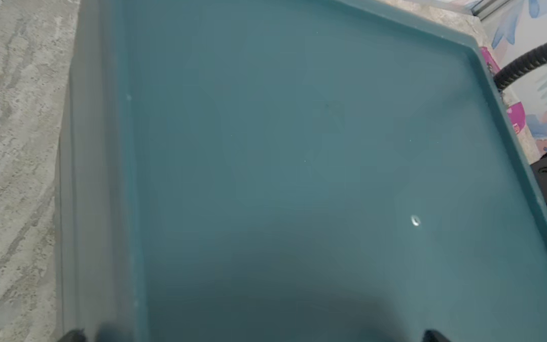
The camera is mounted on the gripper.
lens-to-surface at (316, 310) distance: 4 inches
the surface at (261, 277)–the surface at (398, 56) distance: 4 inches
depth to the surface at (542, 271): 6 inches
distance from camera to the surface at (410, 45): 6 inches
